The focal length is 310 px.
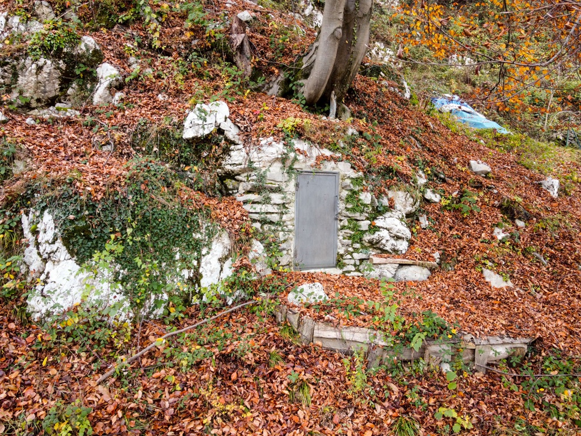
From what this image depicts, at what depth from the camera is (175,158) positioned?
564 cm

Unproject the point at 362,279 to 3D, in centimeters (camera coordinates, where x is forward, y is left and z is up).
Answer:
(568, -130, -111)

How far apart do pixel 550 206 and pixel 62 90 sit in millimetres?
11145

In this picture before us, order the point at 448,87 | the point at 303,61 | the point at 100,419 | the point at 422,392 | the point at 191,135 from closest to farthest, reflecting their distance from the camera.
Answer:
the point at 100,419 < the point at 422,392 < the point at 191,135 < the point at 303,61 < the point at 448,87

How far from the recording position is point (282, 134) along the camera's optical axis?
5742 millimetres

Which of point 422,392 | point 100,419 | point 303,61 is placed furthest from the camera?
point 303,61

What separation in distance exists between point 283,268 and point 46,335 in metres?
3.31

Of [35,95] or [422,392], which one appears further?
[35,95]

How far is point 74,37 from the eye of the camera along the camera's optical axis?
614 centimetres

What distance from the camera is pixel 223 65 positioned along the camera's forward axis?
22.7 ft

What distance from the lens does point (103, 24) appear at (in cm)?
686

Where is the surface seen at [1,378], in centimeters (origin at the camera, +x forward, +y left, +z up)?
(330, 303, -168)

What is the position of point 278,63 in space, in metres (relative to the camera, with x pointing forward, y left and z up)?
(7.12, 0.26, 3.50)

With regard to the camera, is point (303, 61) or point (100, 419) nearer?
point (100, 419)

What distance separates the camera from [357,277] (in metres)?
5.81

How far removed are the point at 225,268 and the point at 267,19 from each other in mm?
6666

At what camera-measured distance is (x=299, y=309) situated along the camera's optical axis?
453cm

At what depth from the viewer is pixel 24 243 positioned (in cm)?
424

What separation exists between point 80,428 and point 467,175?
834 centimetres

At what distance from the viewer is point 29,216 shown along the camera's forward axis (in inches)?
170

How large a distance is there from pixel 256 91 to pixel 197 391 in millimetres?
5892

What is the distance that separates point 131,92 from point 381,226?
5.58m
